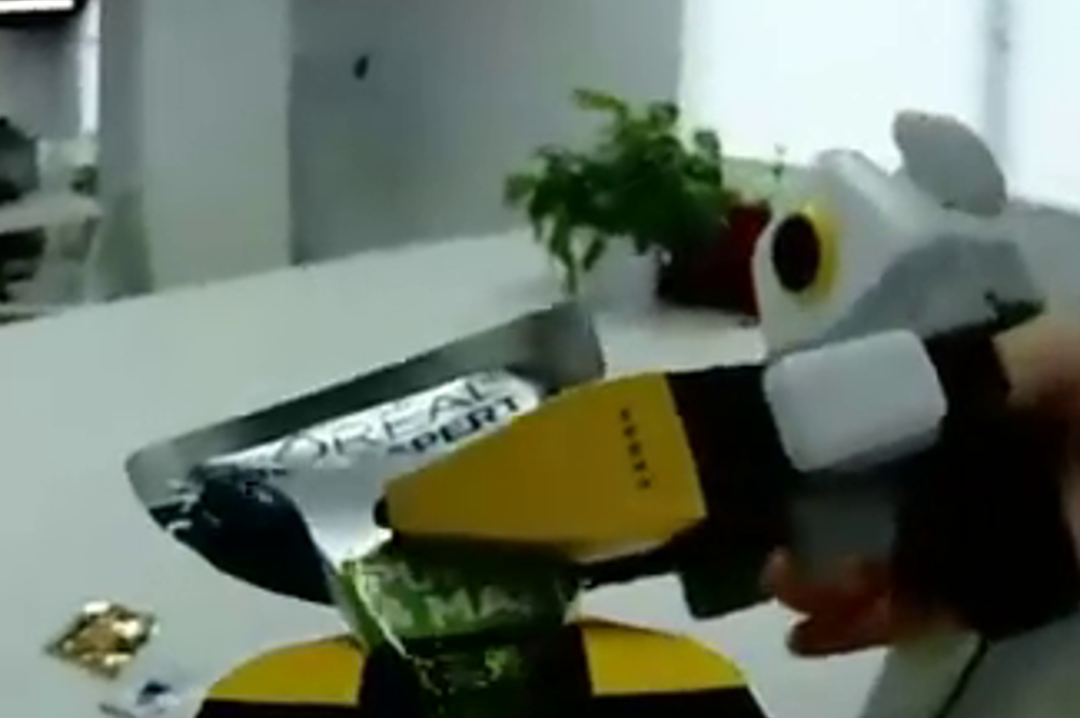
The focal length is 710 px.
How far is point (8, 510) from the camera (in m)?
0.500
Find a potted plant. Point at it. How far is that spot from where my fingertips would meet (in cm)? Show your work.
Where the fingertips would meet: at (460, 576), depth: about 12.4 cm
Potted plant: at (646, 194), depth: about 105.6 cm
Forward = object depth - fingertip depth = 105.6 - 12.4 = 93.2 cm
Right of the fingertips: about 26.8 cm
Down from the fingertips: about -22.0 cm
Distance = sqrt(forward^2 + right^2 + down^2) = sqrt(93.2^2 + 26.8^2 + (-22.0)^2) = 99.4 cm
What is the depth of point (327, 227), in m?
3.940
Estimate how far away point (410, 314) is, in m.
1.101
